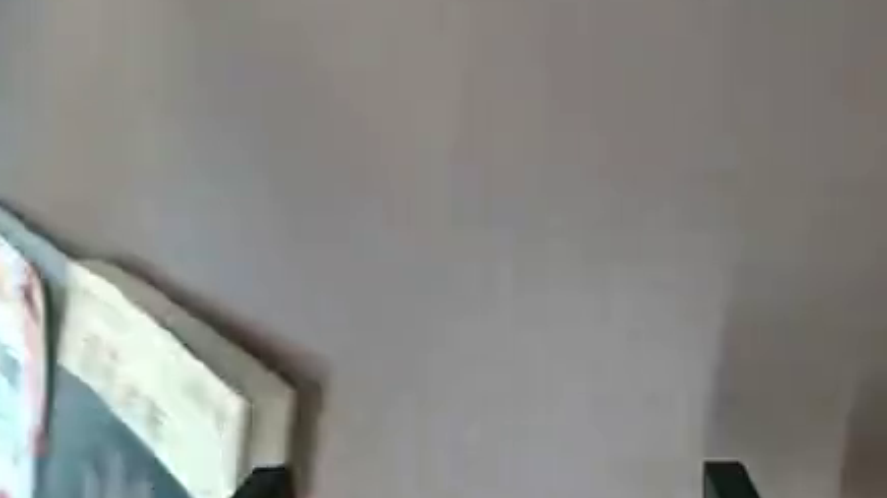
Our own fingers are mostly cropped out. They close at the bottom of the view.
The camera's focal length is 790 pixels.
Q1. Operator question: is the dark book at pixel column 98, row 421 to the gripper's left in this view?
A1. Yes.

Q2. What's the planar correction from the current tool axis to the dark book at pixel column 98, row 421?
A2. Left 7.3 inches, down 2.4 inches.

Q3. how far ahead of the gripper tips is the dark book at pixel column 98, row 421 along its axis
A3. 6.8 inches.

